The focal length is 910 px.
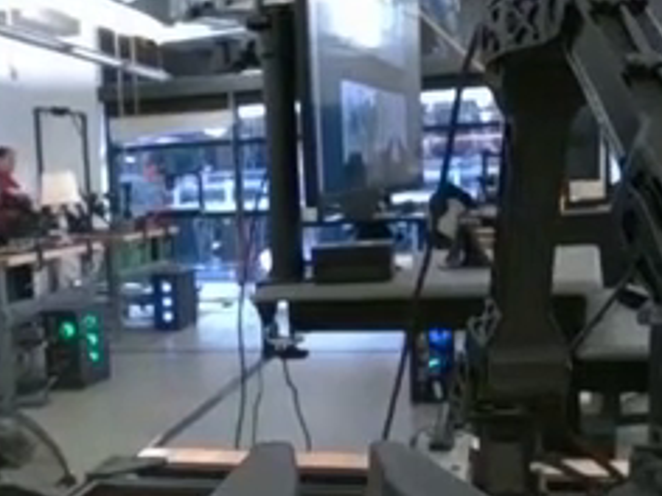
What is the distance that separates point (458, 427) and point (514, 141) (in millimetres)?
261

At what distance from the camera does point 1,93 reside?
4.98 meters

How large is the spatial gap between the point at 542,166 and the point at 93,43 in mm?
4734

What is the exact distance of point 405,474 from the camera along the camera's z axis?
0.307ft

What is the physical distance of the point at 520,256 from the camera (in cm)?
71.1

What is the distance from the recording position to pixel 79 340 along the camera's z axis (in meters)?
4.52

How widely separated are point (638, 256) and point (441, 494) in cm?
38.4

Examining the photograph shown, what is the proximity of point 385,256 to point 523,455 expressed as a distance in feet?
1.79

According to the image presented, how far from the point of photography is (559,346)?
0.74m

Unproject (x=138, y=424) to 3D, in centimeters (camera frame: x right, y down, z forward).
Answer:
(-79.5, 72.7, 363.6)

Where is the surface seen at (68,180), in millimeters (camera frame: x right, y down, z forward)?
(-1473, -373, 4989)

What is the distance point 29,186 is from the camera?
4.93 meters

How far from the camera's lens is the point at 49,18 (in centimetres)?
499.9

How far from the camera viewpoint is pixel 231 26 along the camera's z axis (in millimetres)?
5144

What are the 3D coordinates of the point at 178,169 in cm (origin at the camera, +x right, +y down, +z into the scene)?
(-85.0, -42.4, 496.6)

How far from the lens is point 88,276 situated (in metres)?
4.92

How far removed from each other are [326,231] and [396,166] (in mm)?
289
